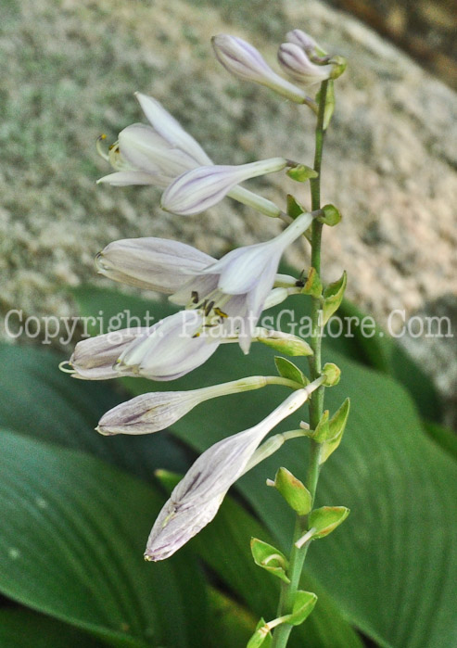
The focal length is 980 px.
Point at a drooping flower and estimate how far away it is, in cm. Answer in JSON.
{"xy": [162, 264], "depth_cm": 21.2}
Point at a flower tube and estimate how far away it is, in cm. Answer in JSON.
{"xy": [164, 156], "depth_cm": 22.3}
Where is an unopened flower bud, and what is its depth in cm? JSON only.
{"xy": [252, 66], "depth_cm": 23.5}
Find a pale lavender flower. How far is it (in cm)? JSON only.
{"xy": [209, 484], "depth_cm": 20.5}
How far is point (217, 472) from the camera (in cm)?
20.7
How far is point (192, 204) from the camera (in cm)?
20.9
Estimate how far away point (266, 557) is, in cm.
22.4
